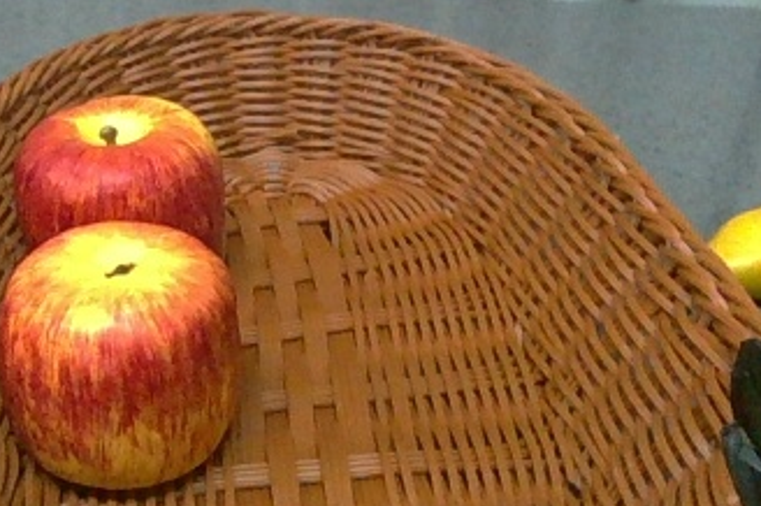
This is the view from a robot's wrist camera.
The red apple at (114, 156), when compared with the shallow woven wicker basket at (465, 495) in the photo, sits on the left.
Gripper direction (vertical, image) to get closer to the shallow woven wicker basket at (465, 495): down.
Looking at the image, the shallow woven wicker basket at (465, 495) is positioned relative to the red apple at (114, 156) in this vertical direction: down.
